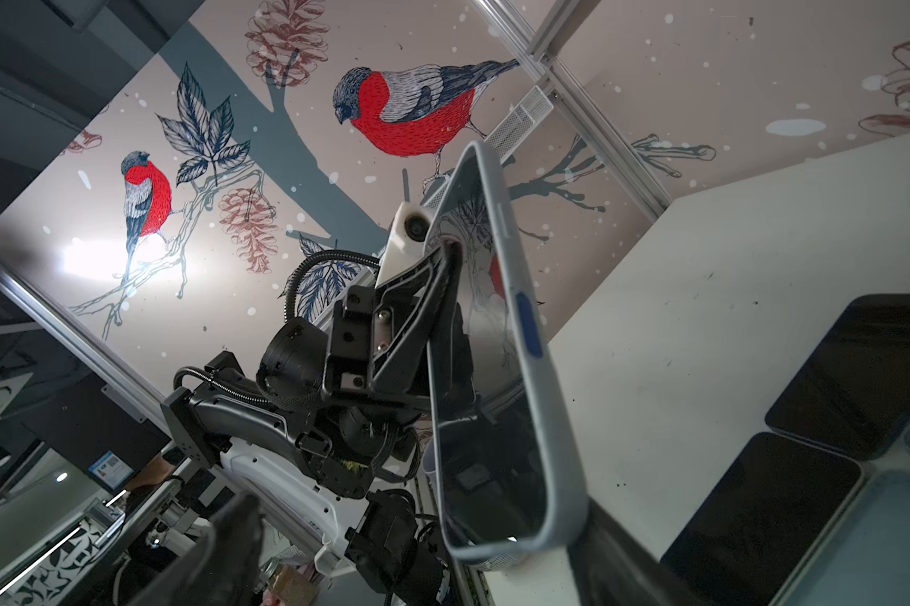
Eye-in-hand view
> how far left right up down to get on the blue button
right: 34 millimeters / up: 36 millimeters
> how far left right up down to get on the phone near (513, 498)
right: 27 millimeters / up: 4 millimeters
